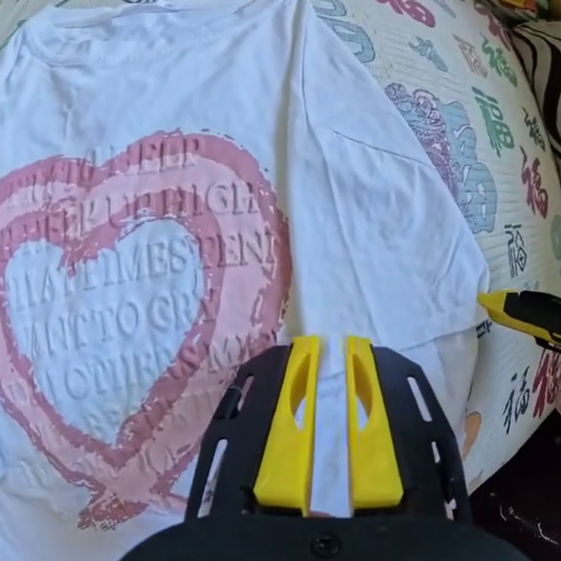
**How far back is the surface at (480, 359) relative to the surface at (355, 99), as seen by the camera?**
2.5 inches

**Quick one: the surface at (456, 383) or the surface at (301, 327), which is farther out from the camera?**
The surface at (456, 383)

**What's the range from the camera to the surface at (470, 434)?**
12.2 inches

**Report the depth value at the surface at (465, 355).**
11.4 inches

